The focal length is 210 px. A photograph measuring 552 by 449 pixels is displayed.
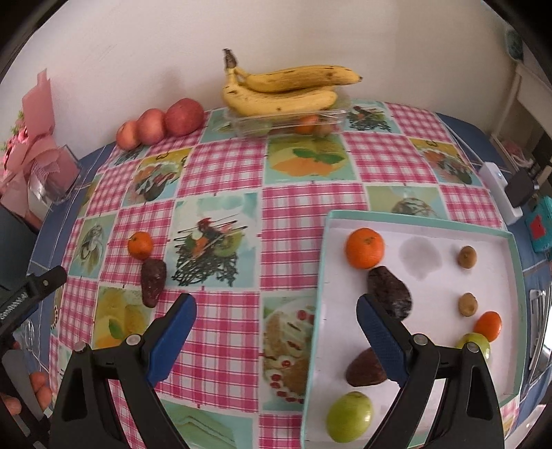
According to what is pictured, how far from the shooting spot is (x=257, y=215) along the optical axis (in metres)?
0.244

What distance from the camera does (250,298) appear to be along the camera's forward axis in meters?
0.203

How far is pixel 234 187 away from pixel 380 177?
19.1 cm

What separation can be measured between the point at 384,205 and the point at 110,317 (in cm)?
37.8

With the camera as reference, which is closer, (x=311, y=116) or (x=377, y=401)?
(x=377, y=401)

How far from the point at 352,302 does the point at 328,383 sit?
0.081 meters

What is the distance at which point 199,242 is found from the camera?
0.240 m

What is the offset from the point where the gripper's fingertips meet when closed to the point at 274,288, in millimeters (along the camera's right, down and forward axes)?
(-2, 13, 75)

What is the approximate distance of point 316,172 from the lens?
258mm

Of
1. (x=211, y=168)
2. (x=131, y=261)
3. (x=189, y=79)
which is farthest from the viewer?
(x=189, y=79)

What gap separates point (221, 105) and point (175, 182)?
0.752 ft

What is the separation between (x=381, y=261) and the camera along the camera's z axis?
19.9 centimetres

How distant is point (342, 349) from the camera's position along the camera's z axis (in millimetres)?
167

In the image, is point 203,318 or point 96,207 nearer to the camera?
point 203,318

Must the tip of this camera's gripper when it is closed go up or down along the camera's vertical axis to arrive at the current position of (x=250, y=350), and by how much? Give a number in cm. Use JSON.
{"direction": "down", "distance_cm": 7.0}

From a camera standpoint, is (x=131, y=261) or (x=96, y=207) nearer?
(x=131, y=261)

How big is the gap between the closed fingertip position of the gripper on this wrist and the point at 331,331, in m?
0.085

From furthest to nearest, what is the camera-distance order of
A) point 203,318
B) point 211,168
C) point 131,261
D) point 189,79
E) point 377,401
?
point 189,79 → point 211,168 → point 131,261 → point 203,318 → point 377,401

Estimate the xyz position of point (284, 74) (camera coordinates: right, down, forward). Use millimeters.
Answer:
(14, -242, 246)

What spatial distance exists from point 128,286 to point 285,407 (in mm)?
233

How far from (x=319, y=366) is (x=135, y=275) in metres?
0.241

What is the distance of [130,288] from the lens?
0.221 m

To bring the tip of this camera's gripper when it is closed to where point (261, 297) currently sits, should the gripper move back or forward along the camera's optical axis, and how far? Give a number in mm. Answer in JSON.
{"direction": "forward", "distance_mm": 73}

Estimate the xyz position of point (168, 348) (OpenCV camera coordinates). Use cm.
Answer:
(-4.5, 4.7, 7.3)

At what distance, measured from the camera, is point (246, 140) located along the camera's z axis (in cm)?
31.6

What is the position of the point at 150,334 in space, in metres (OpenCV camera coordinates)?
(-0.051, 0.040, 0.070)

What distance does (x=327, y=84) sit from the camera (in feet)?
0.838
